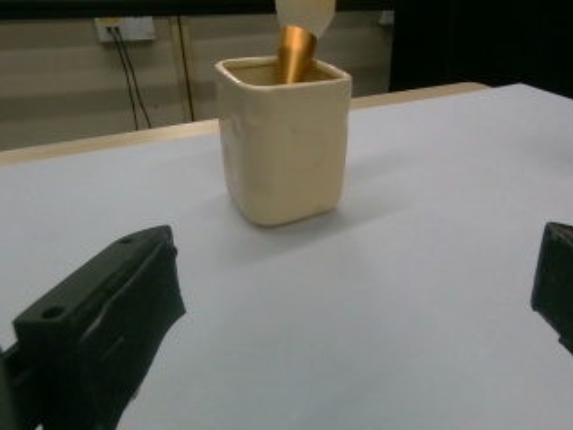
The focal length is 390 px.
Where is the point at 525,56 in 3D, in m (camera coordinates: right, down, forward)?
(0.747, -0.497, 1.153)

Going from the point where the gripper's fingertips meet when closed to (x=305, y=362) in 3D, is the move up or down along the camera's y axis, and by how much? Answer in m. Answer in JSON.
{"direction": "down", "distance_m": 0.070}

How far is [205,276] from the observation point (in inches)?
10.24

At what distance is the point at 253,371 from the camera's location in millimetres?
201

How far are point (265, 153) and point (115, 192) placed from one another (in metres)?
0.162

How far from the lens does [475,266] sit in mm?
264

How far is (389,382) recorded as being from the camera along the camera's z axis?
0.633 ft

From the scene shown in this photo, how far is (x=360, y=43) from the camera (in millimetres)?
1781

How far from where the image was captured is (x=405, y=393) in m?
0.188

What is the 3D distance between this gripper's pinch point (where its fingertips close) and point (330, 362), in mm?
116

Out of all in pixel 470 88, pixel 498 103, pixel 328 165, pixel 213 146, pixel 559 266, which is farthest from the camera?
pixel 470 88

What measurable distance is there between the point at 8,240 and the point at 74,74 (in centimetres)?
119.8

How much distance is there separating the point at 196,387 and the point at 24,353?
0.481 ft

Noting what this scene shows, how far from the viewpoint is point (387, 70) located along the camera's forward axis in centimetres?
193.1

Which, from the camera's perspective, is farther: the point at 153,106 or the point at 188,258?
the point at 153,106

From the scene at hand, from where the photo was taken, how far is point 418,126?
0.484m

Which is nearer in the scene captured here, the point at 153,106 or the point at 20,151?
the point at 20,151

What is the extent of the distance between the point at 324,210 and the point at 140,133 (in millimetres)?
311

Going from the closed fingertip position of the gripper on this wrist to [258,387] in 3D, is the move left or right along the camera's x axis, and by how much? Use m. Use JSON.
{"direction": "left", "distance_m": 0.032}

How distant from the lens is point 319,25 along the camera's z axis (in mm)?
293

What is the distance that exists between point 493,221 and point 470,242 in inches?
1.68

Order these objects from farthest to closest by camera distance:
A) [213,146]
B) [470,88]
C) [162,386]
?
[470,88], [213,146], [162,386]

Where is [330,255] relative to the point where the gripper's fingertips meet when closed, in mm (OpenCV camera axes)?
(13, 21, 164)

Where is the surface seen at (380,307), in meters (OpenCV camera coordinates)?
(0.058, 0.057, 0.235)

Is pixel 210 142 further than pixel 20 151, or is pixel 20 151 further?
pixel 20 151

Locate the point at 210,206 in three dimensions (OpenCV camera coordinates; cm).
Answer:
(-6.3, -0.7, 33.1)

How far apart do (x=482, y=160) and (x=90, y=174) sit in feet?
1.300
